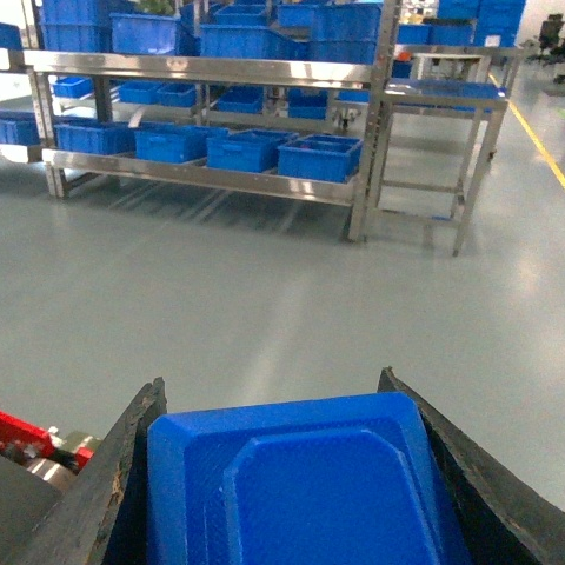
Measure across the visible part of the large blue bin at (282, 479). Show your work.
True span ≈ 4.4 cm
Edges: (148, 479), (441, 479)
Apparent span = 441 - 148 = 293 px
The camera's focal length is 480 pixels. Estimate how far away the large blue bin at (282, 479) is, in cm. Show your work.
Depth = focal length · true span / apparent span = 480 · 4.4 / 293 = 7.2 cm
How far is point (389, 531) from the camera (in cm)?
6.5
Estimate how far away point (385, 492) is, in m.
0.065
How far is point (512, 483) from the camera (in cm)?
6.9
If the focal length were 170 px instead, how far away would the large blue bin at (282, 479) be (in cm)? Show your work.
Depth = focal length · true span / apparent span = 170 · 4.4 / 293 = 2.6 cm
